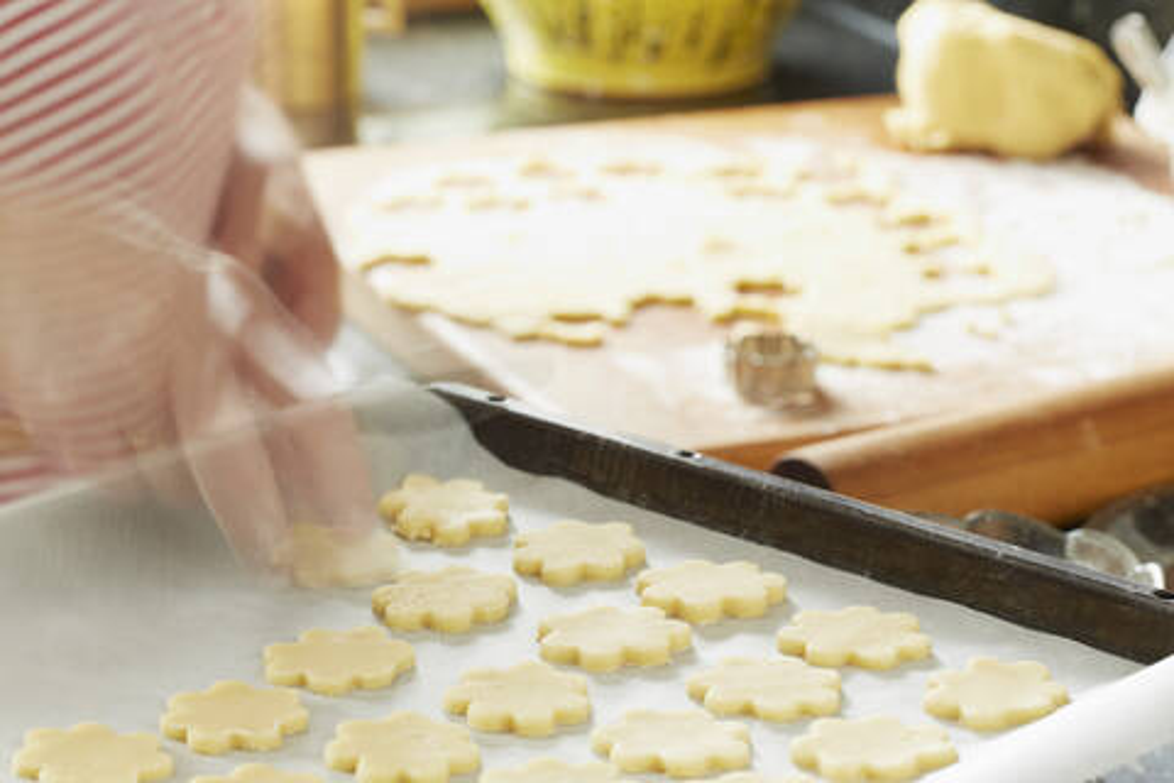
(1) Can you tell how far the dough scraps at (x=671, y=253) is from the camera? Report lengths in cm. Leave out the unit.
Solution: 139.0
(2) Can you measure the metal cookie cutter at (x=774, y=368) to the dough scraps at (x=671, y=253)? Report lengths in cm. Leave out the unit.
Solution: 22.1
(3) Compute the depth of the metal cookie cutter at (x=774, y=368) in camera coordinates. Report lengths in cm. Leave out the unit.
Solution: 118.1
(4) The point at (x=492, y=307) is how far from the camera? Report lengths in cm. Leave out the unit.
Solution: 130.9
(5) dist the flower-shaped cookie at (x=854, y=637) to the point at (x=162, y=666)? Report lengths in cm. Leave out the unit.
Solution: 22.8
(6) Estimate how far from the lens the flower-shaped cookie at (x=854, y=637) is. Report lengths in cm. Leave out the unit.
Solution: 88.3
